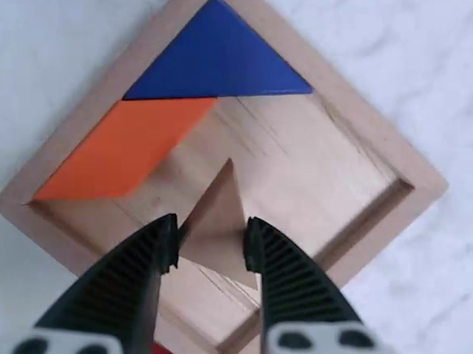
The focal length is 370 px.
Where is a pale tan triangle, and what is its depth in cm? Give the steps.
Location: (213, 229)
Edges: (183, 234), (245, 223)
Apparent span = sqrt((245 - 183)^2 + (234 - 223)^2) = 63 px
Real span: about 2.0 cm
Distance from the camera = focal length * real span / apparent span = 370 * 2.0 / 63 = 11.7 cm
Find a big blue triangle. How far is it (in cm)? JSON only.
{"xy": [216, 57], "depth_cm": 12.7}
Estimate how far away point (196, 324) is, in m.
0.152
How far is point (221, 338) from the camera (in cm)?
15.3
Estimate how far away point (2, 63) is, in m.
0.134
